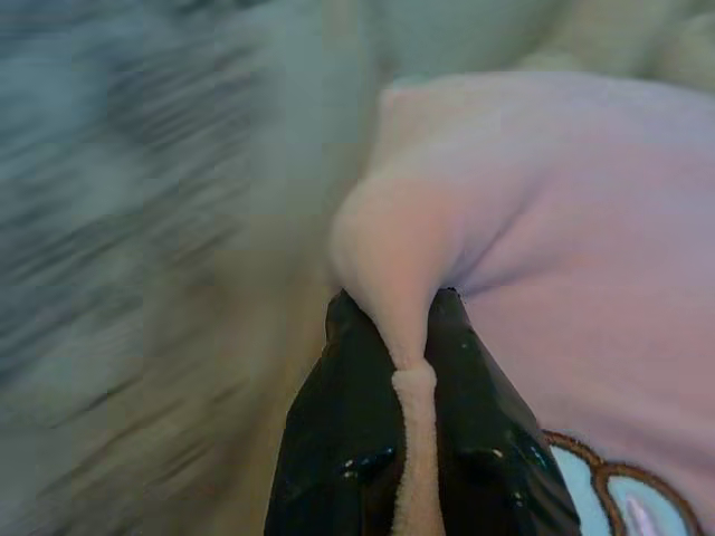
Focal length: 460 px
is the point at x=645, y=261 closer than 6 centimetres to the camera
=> No.
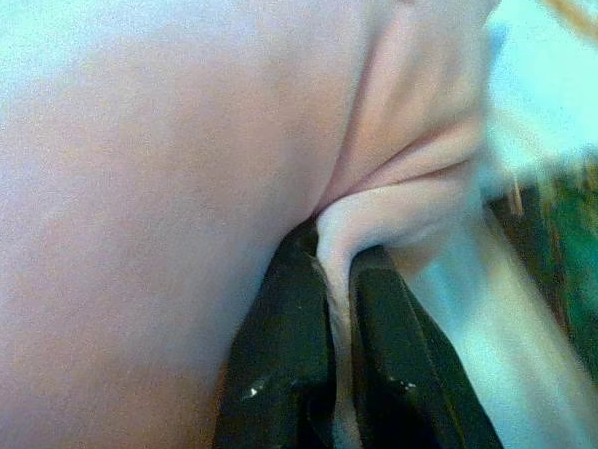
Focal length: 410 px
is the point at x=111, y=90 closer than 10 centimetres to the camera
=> Yes.
